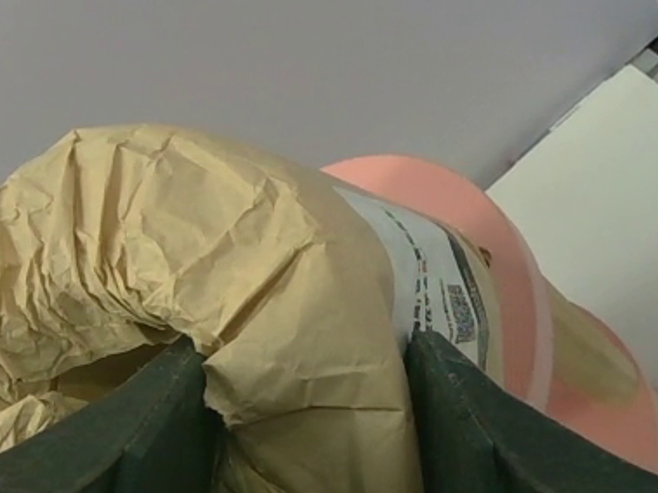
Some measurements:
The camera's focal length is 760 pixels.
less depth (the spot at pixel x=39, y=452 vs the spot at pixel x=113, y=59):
the spot at pixel x=39, y=452
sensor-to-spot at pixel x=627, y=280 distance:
0.616 meters
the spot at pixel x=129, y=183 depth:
0.132 meters
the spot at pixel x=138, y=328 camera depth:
0.134 meters
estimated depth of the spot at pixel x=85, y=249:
0.132 meters
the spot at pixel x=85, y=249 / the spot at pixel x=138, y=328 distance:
0.017 meters
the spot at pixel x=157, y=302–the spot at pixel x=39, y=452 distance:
0.043 meters
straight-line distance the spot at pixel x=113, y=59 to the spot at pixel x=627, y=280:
0.431 meters
